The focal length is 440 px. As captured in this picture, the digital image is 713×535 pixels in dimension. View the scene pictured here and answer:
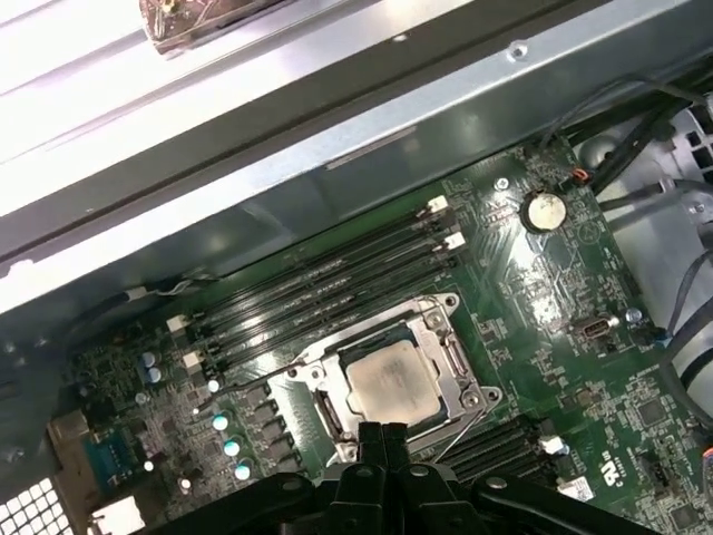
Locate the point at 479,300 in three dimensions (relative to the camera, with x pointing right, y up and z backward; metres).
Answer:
(0.068, -0.015, -0.239)

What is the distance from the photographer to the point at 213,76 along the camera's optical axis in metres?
0.271

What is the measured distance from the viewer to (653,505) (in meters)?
0.236

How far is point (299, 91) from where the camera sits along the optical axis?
9.3 cm

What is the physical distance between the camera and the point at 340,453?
0.234m

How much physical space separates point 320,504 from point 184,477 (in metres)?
0.165

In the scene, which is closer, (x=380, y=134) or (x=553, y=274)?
(x=380, y=134)

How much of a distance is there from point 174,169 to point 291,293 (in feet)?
0.495

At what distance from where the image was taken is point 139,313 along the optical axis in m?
0.241

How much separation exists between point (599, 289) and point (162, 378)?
0.799ft

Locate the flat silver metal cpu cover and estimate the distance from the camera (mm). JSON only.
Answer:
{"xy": [393, 382], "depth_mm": 231}

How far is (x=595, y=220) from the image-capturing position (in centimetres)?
24.0

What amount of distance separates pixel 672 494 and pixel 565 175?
181 millimetres

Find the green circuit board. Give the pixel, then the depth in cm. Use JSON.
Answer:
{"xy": [558, 291], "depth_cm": 23.9}

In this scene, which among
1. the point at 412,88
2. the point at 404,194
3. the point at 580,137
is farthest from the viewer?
the point at 580,137

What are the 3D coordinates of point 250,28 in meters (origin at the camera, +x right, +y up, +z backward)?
(-0.064, 0.150, -0.270)

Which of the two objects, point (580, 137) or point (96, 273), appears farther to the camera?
point (580, 137)

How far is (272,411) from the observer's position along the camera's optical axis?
0.234 metres

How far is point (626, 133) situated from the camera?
0.253m
